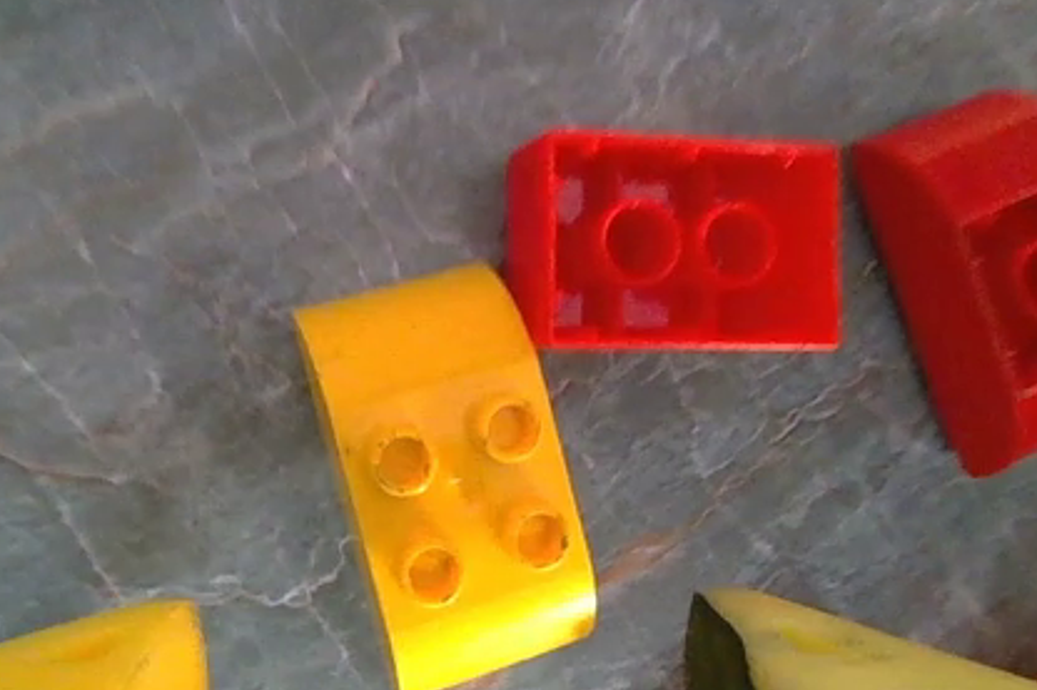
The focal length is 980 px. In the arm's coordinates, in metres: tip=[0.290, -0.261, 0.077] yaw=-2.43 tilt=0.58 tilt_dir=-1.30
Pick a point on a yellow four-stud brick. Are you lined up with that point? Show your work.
Yellow four-stud brick: pixel (442, 479)
Going straight down, the gripper lands at: (356, 553)
Offset right in the image ~ 0.012 m
Offset up in the image ~ 0.009 m
Image right, in the arm's axes = (cos(yaw), sin(yaw)) = (cos(-2.43), sin(-2.43)) = (-0.757, -0.653)
Image up, in the arm's axes = (-sin(yaw), cos(yaw)) = (0.653, -0.757)
Move = offset right * image right + offset up * image up = 0.012 * (-0.757, -0.653) + 0.009 * (0.653, -0.757) = (-0.003, -0.015) m
Target = tip + move = (0.290, -0.261) + (-0.003, -0.015) = (0.287, -0.276) m
Length of the move = sqrt((-0.003)**2 + (-0.015)**2) = 0.015 m
Lined up (within 0.02 m)? 0.015 < 0.02, so yes
